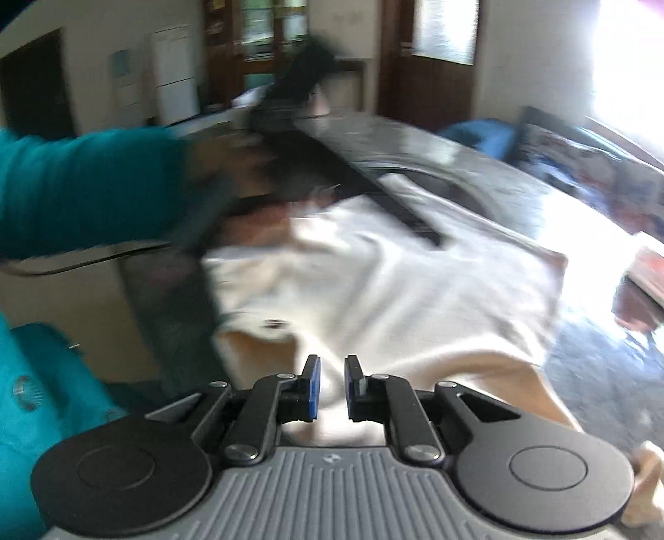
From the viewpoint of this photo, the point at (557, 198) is 46 cm away.
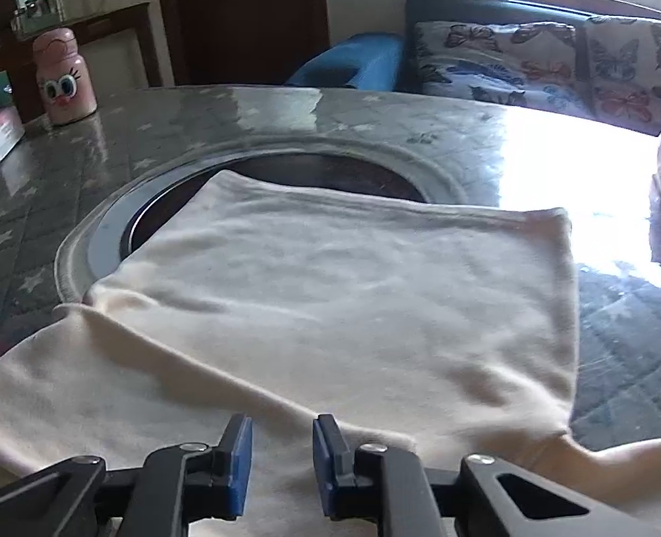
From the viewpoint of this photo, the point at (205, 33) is 231 cm away.
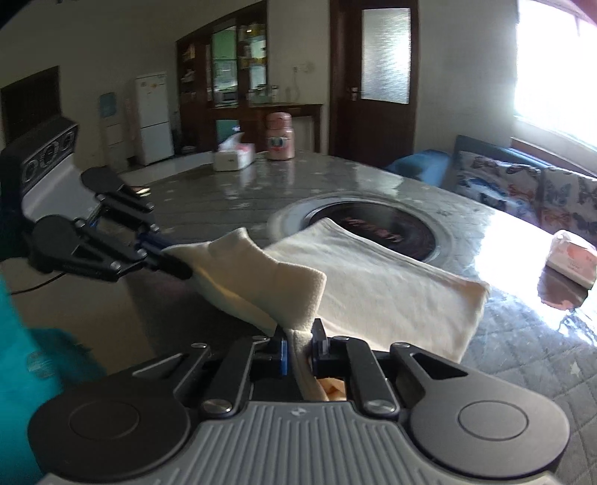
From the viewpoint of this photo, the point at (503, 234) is 45 cm away.
